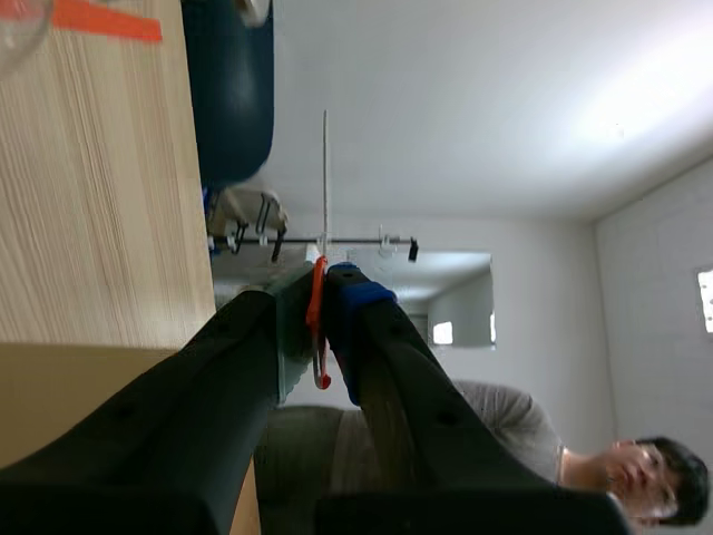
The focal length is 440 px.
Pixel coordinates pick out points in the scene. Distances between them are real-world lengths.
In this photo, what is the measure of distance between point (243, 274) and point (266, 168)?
693 millimetres

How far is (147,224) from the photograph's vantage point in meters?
0.379

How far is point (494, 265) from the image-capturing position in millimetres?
2485

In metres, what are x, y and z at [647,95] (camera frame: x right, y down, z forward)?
(0.912, -0.543, 1.377)

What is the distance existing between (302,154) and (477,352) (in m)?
1.430

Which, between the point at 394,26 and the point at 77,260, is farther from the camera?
the point at 394,26

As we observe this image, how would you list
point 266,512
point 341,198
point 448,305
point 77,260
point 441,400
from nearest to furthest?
1. point 441,400
2. point 77,260
3. point 266,512
4. point 341,198
5. point 448,305

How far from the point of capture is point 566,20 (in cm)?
109.5

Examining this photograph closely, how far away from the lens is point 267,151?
1.956 ft

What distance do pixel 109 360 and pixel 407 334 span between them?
169 mm

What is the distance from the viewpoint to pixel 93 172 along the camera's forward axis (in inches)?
11.66

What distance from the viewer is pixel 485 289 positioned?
8.285ft

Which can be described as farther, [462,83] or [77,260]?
[462,83]

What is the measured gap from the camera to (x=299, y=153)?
5.905 feet

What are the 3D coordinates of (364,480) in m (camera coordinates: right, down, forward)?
(0.004, 0.511, 1.024)

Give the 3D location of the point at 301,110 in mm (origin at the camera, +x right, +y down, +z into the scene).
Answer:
(-214, -532, 1503)

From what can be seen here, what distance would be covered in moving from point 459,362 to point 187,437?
246.6 cm

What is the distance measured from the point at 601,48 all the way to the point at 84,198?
1.352 metres

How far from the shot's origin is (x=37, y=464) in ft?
0.175

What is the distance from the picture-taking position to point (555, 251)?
249.0 centimetres

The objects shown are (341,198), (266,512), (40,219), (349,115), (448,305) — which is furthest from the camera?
(448,305)

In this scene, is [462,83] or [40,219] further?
[462,83]

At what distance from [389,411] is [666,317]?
2343mm
